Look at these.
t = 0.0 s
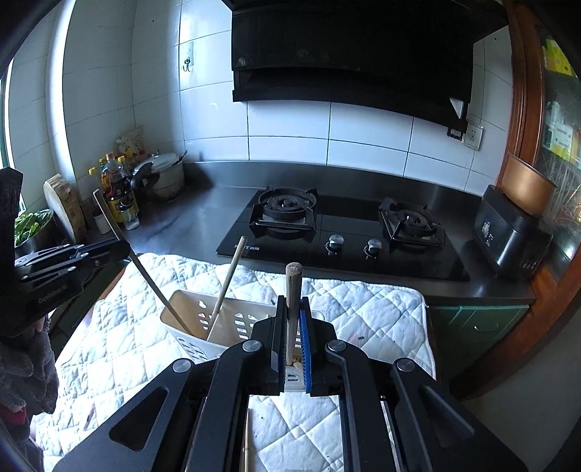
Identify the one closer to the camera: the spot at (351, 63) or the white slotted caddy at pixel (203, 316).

white slotted caddy at pixel (203, 316)

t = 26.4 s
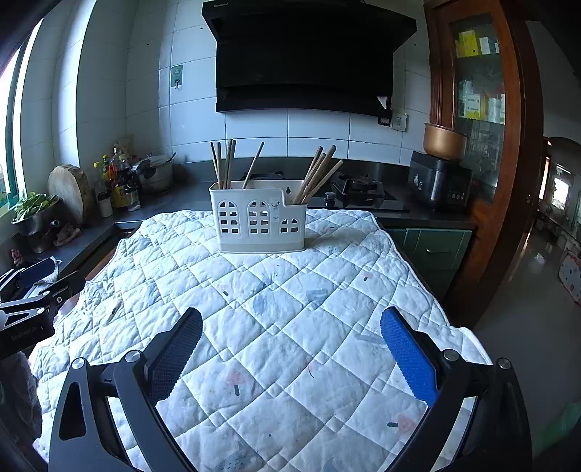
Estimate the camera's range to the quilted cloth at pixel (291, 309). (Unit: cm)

34.0

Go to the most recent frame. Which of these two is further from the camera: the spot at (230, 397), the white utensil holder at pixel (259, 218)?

white utensil holder at pixel (259, 218)

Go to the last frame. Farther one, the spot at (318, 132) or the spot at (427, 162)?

spot at (318, 132)

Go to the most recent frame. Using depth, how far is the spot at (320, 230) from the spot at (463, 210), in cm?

75.5

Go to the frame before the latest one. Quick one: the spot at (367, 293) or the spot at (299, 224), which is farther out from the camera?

spot at (299, 224)

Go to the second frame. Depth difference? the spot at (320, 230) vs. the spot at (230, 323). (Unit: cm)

26.9

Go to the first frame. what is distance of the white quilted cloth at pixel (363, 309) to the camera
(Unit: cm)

41.8

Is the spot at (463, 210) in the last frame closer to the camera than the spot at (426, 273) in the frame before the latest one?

nope

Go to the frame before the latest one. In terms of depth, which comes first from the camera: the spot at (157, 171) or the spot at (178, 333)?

spot at (178, 333)

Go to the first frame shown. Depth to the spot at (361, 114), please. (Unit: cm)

70.5

